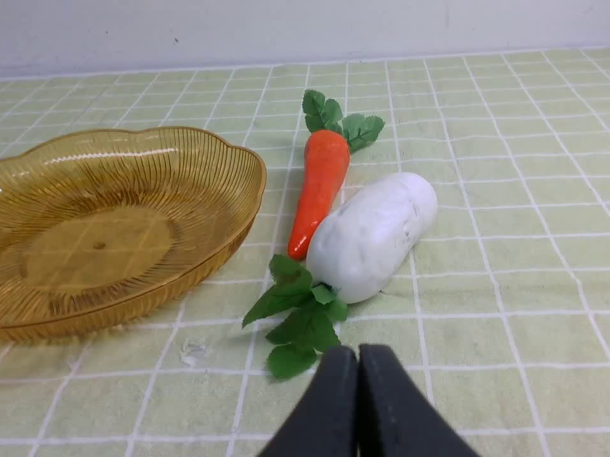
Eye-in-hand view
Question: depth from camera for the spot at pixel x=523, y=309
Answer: around 33.5 cm

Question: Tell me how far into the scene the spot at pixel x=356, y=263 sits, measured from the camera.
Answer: around 32.5 cm

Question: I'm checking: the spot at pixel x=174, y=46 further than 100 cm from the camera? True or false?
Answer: false

